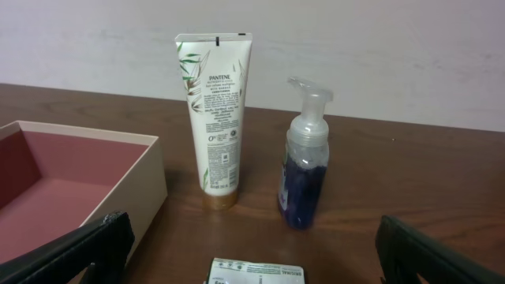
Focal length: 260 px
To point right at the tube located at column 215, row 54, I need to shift 3.4 centimetres to the left and 4.6 centimetres up.
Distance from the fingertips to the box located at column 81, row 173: 34.4 centimetres.
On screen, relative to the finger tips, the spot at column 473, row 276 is lower.
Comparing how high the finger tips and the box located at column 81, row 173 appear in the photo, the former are lower.
